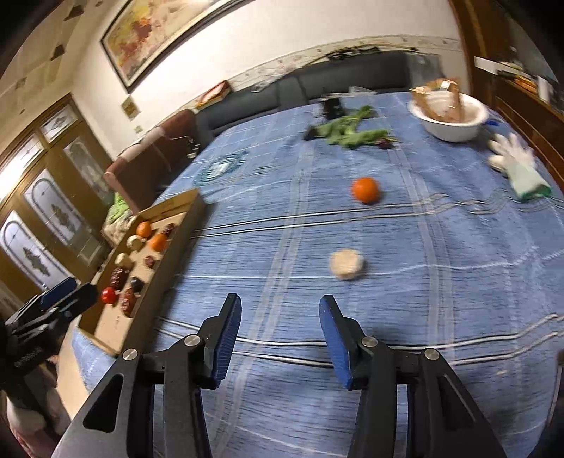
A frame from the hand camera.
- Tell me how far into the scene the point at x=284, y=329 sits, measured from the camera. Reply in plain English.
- The distance between the lens and the point at x=284, y=329 is 17.8 centimetres.
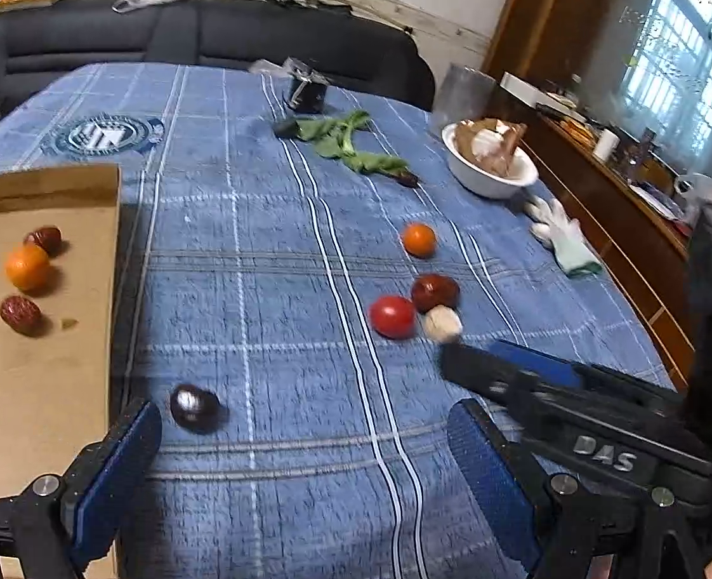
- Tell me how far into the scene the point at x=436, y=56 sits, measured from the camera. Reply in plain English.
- The distance between the lens and the point at x=436, y=56 is 148.0 centimetres.
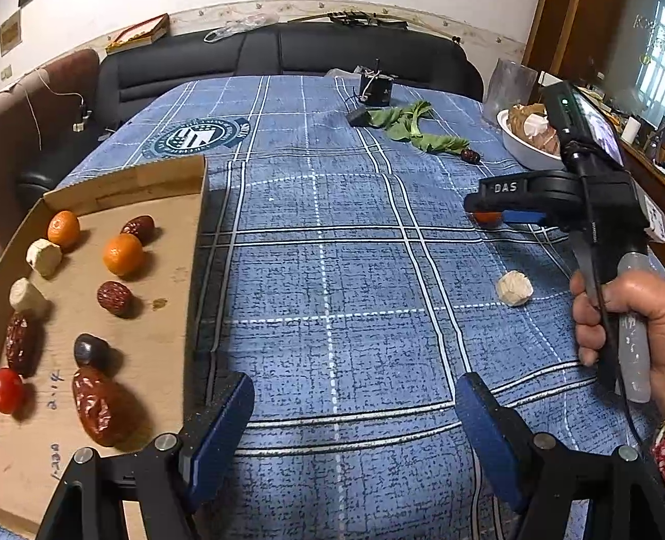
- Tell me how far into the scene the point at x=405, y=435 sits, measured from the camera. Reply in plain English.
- The distance between the lens and the point at x=405, y=435 is 15.0 centimetres.
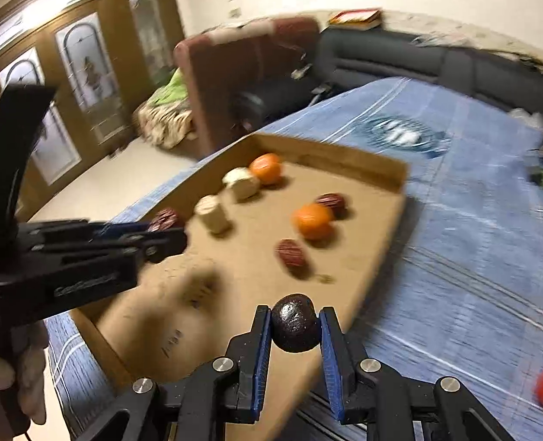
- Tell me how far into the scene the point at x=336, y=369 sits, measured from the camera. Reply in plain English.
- The distance between the lens and the point at x=336, y=369 is 7.4 centimetres.
